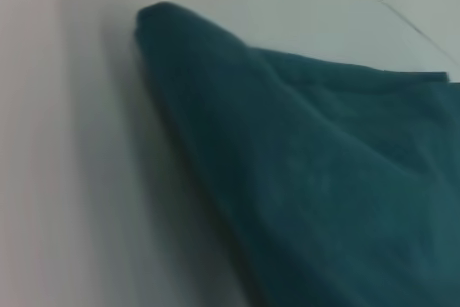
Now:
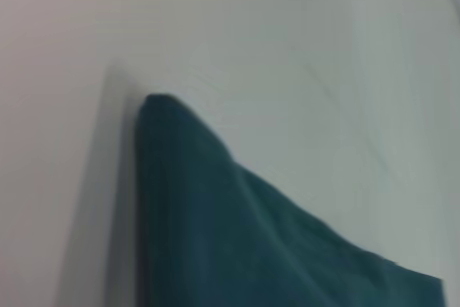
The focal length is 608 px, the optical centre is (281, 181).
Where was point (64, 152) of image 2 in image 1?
out of view
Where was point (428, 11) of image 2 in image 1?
out of view
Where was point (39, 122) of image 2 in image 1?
out of view
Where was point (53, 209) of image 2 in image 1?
out of view
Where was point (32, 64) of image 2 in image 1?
out of view
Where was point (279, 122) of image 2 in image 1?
out of view
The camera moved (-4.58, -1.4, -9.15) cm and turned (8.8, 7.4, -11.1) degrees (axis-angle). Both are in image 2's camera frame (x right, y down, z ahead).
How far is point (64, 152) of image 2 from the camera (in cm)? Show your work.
Match in image 1: out of view, so can't triangulate
Depth by eye ≈ 21.3 cm
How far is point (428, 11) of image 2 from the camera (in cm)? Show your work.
Match in image 1: out of view, so can't triangulate
Depth by eye ≈ 88.1 cm
